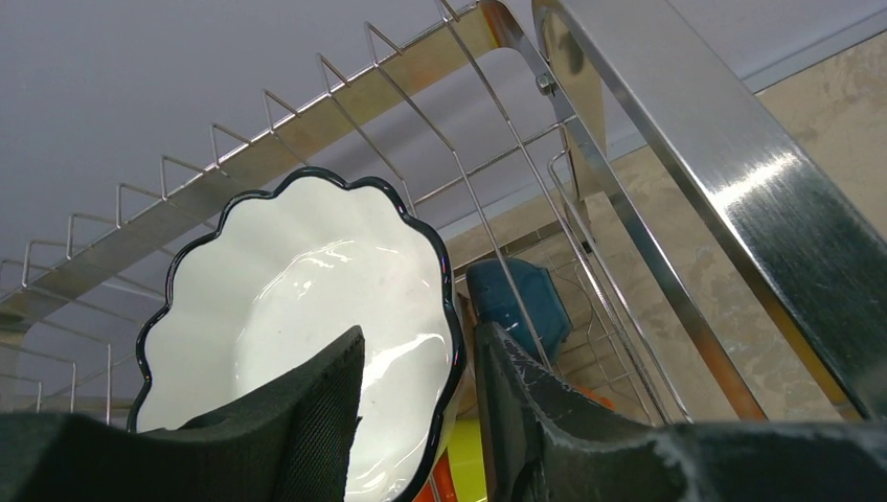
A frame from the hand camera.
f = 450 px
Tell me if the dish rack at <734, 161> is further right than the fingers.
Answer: Yes
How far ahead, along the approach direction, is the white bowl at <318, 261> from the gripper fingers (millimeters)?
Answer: 36 millimeters
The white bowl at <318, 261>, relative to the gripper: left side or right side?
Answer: Left
